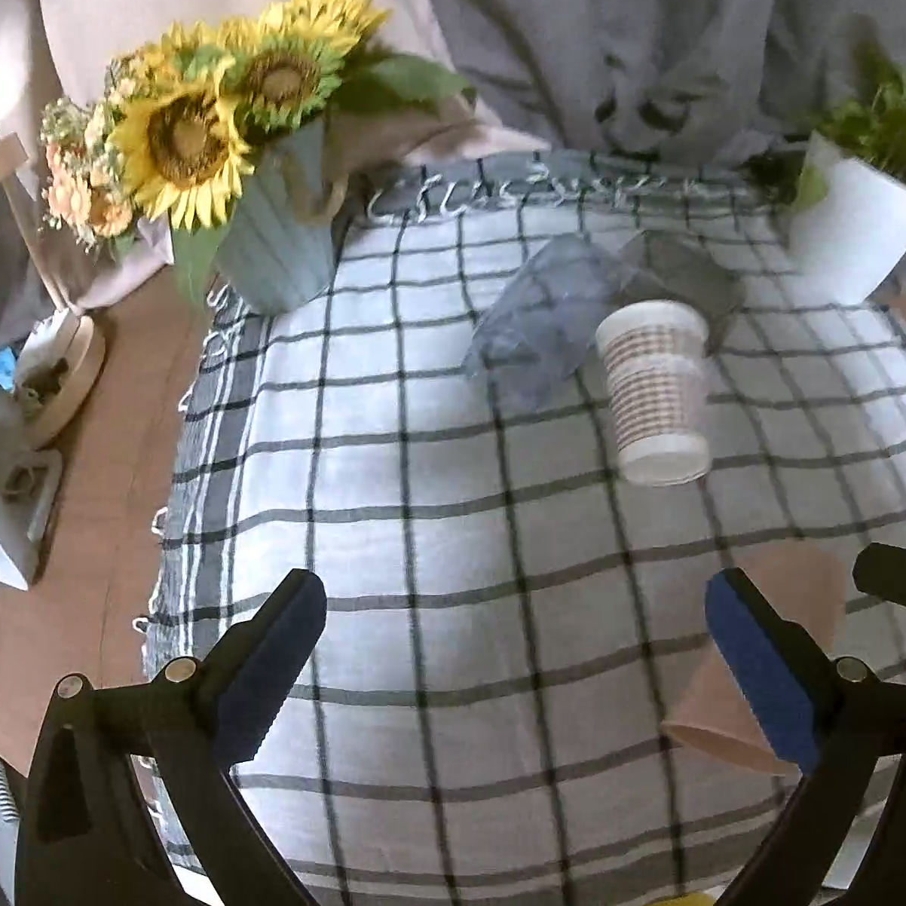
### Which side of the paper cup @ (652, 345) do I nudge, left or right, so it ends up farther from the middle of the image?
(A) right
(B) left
(B) left

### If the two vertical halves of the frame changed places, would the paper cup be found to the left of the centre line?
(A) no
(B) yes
(B) yes

